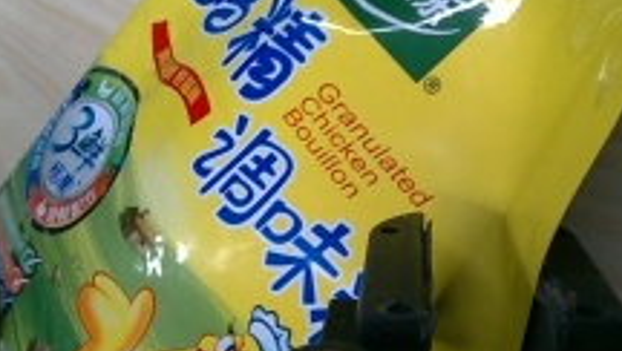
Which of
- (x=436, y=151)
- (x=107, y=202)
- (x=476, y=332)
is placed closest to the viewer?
(x=476, y=332)

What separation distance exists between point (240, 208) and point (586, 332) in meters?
0.08

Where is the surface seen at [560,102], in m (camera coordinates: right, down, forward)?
(0.036, -0.011, 0.087)

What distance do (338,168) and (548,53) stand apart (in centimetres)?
4.4

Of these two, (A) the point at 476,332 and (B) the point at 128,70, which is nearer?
(A) the point at 476,332

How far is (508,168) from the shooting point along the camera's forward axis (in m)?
0.10

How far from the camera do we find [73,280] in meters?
0.15

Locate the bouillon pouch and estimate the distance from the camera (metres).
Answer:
[370, 107], 0.118 metres

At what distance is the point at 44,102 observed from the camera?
0.21 meters

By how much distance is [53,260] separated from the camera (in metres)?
0.15

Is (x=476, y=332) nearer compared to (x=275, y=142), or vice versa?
(x=476, y=332)

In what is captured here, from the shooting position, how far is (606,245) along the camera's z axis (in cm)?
10.3

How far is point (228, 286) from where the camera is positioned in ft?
0.41

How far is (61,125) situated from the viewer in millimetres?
168

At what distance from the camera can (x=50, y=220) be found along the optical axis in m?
0.16

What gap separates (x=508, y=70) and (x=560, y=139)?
0.096ft

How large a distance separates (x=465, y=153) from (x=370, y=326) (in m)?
0.05

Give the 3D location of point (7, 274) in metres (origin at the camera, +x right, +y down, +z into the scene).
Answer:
(-0.073, 0.025, 0.164)
